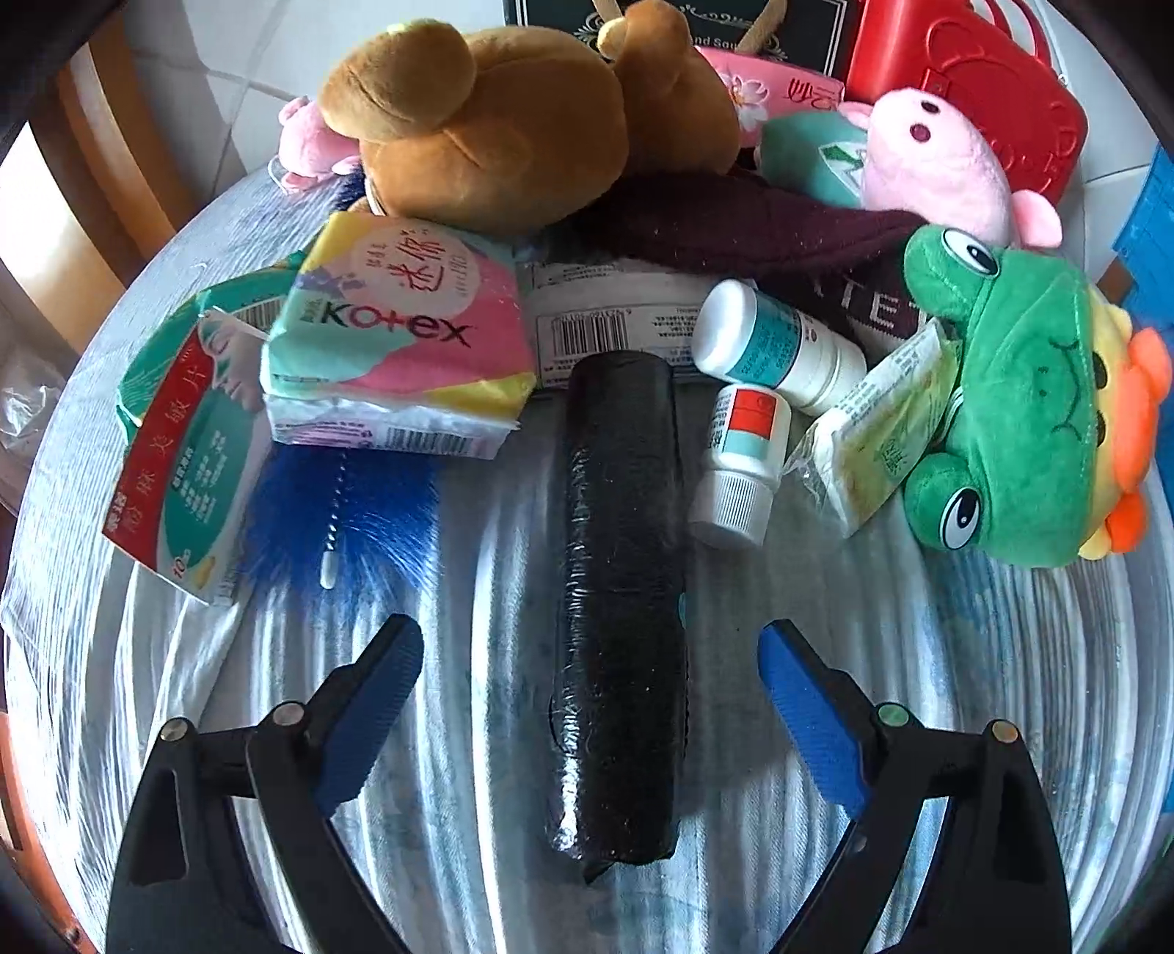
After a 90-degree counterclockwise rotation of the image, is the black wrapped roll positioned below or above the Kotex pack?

above

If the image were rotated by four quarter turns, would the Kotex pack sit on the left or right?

left

